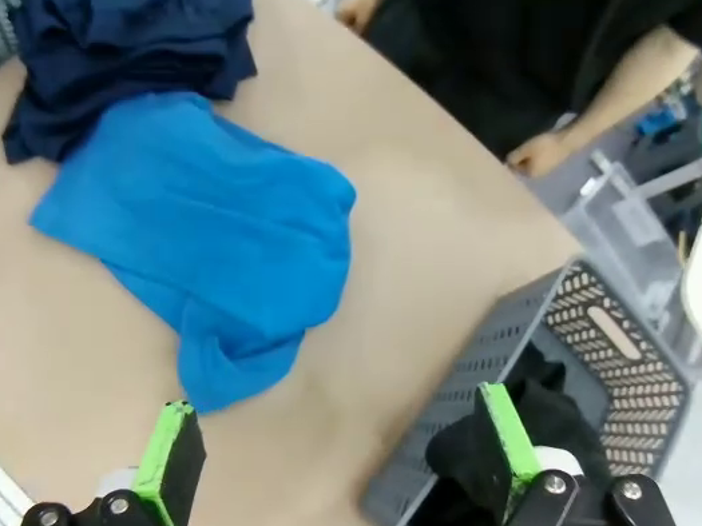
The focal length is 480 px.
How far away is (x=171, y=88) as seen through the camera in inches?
17.00

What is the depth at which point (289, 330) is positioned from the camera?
1.258 ft

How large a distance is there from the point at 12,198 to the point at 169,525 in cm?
43.4

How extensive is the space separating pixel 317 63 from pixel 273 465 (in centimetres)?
42.3

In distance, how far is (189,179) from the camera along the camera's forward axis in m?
0.400

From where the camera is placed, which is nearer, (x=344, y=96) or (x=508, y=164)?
(x=344, y=96)

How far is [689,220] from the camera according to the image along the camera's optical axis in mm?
1727

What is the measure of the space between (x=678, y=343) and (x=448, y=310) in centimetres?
182.0

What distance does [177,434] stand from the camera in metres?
0.115

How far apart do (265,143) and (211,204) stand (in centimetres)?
10.6

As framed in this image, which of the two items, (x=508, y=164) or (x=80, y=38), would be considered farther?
(x=508, y=164)

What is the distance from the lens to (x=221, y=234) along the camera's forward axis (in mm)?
394

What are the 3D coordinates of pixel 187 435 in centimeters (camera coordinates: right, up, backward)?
(-4.4, -4.7, -12.2)

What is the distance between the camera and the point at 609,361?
0.480 metres

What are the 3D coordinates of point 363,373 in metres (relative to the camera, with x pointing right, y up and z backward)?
(0.011, -0.103, -0.448)

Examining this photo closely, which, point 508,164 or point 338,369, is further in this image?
point 508,164

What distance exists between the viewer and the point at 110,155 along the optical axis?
0.403 m

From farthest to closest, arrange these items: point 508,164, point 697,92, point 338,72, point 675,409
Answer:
point 697,92, point 508,164, point 338,72, point 675,409

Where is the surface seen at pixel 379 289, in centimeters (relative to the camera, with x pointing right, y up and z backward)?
(2.7, -2.5, -47.3)

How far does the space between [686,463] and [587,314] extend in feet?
5.081

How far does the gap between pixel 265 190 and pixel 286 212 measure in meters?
0.027

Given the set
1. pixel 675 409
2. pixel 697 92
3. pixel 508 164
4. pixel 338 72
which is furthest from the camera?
pixel 697 92

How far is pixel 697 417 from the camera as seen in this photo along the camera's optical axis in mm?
1529
